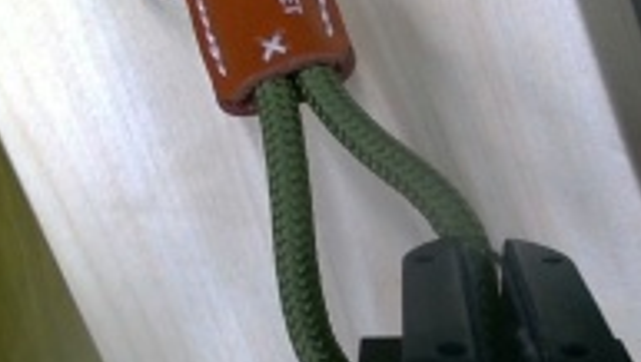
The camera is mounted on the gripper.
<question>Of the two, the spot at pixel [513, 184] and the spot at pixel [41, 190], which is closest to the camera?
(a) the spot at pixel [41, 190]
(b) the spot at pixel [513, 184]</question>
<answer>b</answer>
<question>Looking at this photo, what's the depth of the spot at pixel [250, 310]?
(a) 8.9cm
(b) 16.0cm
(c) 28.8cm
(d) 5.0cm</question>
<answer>b</answer>
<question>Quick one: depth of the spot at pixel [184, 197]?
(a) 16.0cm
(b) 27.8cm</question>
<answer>a</answer>
